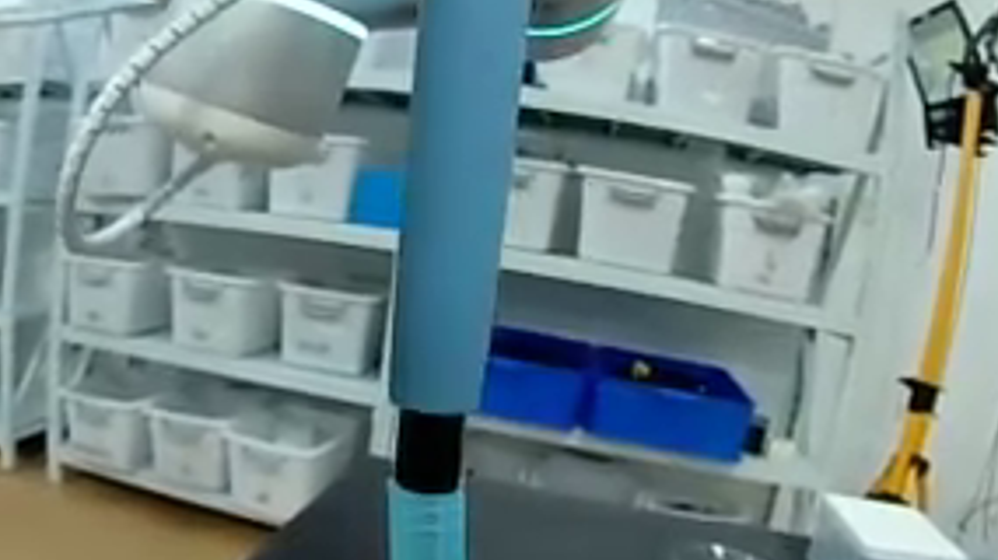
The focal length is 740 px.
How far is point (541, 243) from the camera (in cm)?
187.5
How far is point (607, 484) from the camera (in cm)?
213.8
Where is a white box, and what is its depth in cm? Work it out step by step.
Position in the image: (635, 215)
Edge pixels: (582, 212), (679, 229)
Size in pixels = sqrt((679 - 582)^2 + (229 - 212)^2) = 98 px
Real size ≈ 24.6 cm
Distance = focal length * real size / size in pixels = 740 * 24.6 / 98 = 185.8 cm
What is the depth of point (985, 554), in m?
0.567
